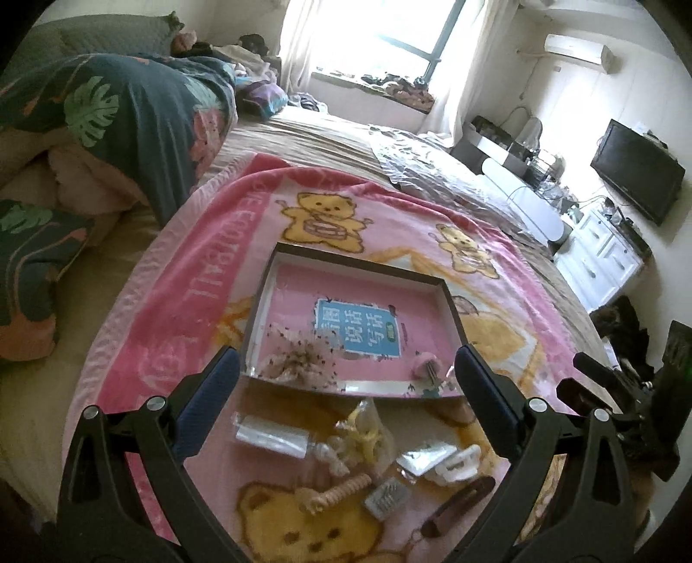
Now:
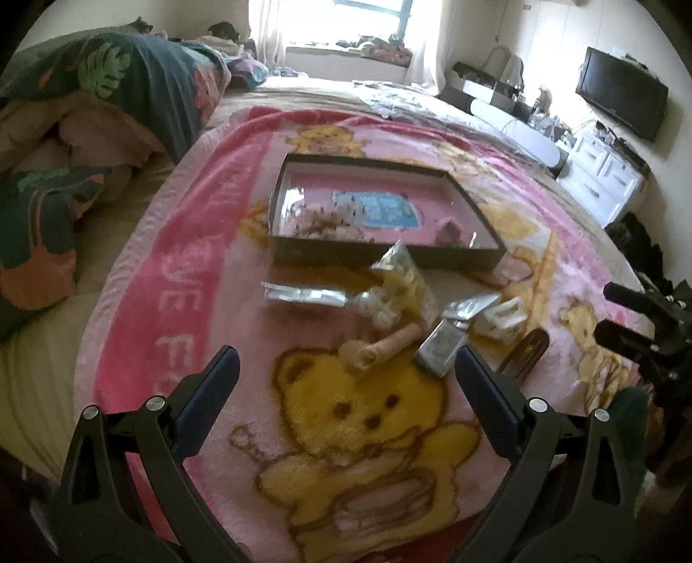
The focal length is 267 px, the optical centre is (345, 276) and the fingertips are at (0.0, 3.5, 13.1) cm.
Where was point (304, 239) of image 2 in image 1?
[275, 383]
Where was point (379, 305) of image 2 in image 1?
[336, 459]
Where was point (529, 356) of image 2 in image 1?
[470, 499]
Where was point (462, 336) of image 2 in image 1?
[408, 491]
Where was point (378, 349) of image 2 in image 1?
[327, 499]
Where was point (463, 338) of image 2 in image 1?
[408, 492]
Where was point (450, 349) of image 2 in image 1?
[393, 501]
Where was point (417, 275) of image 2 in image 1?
[380, 429]
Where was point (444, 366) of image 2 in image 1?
[385, 512]
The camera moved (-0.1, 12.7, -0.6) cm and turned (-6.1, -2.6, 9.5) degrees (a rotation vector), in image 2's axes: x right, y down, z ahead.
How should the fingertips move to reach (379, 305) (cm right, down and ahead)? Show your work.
Match in image 1: (336, 459)
Lens distortion: too large to triangulate
Depth ≈ 23.6 cm
Right of the camera = (x − centre x) × depth ÷ focal length = (379 − 345) × 23.6 ÷ 267 = 3.0 cm
Down from the camera = (y − centre y) × depth ÷ focal length = (305 − 276) × 23.6 ÷ 267 = 2.6 cm
From the fingertips = (right, down, depth) − fingertips = (3.0, 2.6, 23.6) − (0.0, 3.5, 13.1) = (3.0, -0.9, 10.5) cm
Between the fingers? no
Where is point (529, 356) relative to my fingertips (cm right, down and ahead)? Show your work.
Match in image 1: (470, 499)
Lens distortion: too large to triangulate
Depth ≈ 22.7 cm
Right of the camera ≈ 19.7 cm
Down from the camera ≈ 8.6 cm
From the fingertips = (right, down, depth) − fingertips = (19.7, 8.6, 22.7) − (0.0, 3.5, 13.1) = (19.7, 5.1, 9.6) cm
Between the fingers? no
